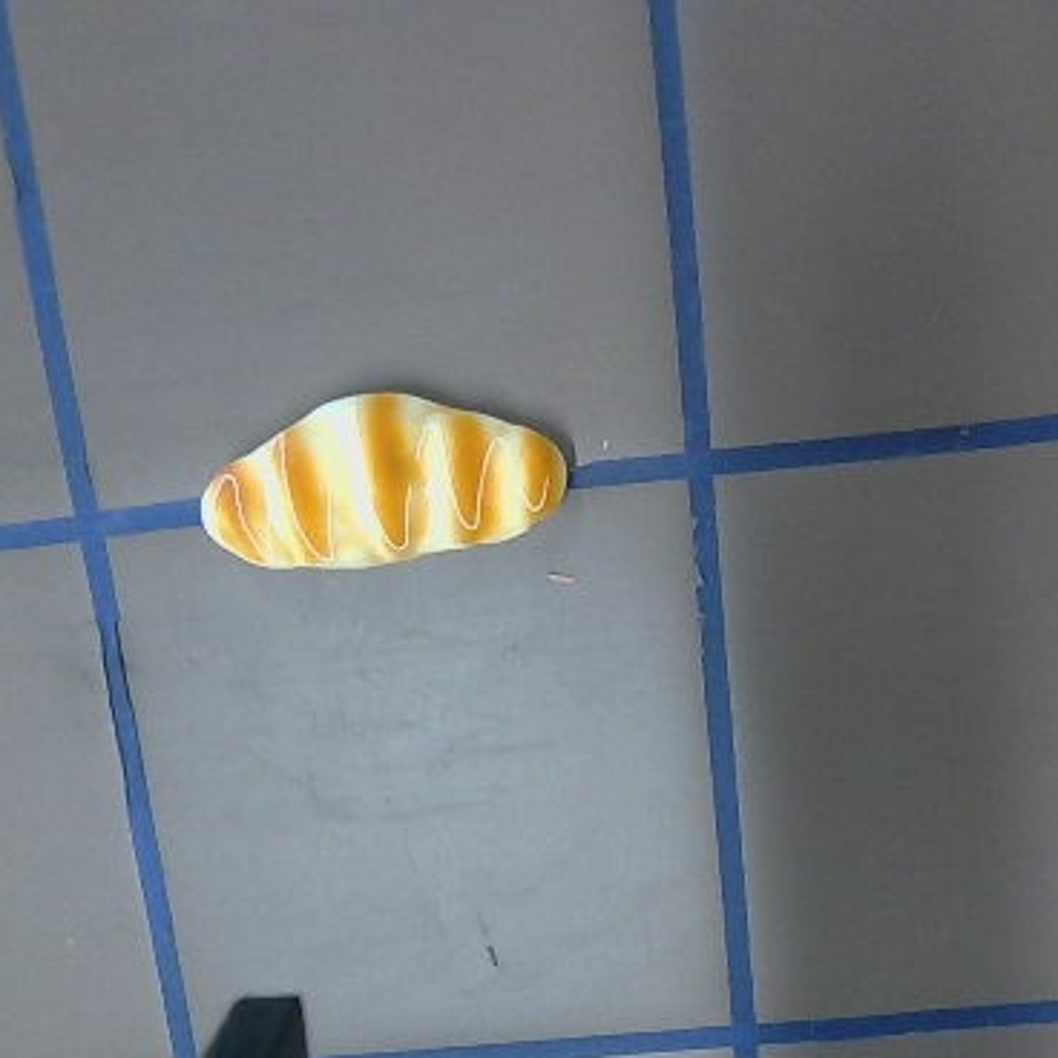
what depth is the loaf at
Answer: approximately 19.5 inches
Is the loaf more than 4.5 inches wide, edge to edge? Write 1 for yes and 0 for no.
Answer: 0
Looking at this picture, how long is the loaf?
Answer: approximately 5.4 inches
